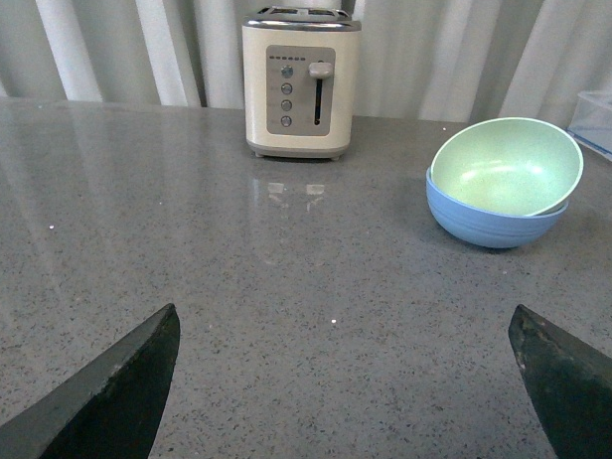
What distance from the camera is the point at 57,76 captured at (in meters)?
0.805

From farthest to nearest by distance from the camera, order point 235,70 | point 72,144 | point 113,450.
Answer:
point 235,70
point 72,144
point 113,450

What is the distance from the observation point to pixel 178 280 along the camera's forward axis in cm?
35.3

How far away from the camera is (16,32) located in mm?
761

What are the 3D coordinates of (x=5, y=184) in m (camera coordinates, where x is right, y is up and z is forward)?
(-0.381, 0.057, 0.496)

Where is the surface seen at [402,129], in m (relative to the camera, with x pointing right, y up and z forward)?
(0.181, 0.186, 0.744)

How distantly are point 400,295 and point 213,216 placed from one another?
22.6cm

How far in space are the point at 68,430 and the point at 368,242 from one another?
0.371 metres

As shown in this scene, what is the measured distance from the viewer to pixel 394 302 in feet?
1.118

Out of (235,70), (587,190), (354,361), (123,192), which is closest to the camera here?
(354,361)

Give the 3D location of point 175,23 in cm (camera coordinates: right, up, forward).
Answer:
(-24.1, 38.1, 73.1)

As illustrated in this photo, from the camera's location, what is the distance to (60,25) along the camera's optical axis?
0.726 metres

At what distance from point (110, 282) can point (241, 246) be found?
0.124 m

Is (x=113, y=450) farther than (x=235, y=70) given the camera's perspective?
No

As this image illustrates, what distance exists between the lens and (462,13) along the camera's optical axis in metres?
0.675

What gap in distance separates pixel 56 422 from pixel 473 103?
0.859m

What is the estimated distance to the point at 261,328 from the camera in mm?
308

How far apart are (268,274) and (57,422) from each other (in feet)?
0.998

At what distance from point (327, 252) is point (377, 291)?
0.070 meters

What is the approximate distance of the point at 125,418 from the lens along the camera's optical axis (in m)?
0.074

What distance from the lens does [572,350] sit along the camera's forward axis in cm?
8.1

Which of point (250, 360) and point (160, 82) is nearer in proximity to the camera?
point (250, 360)
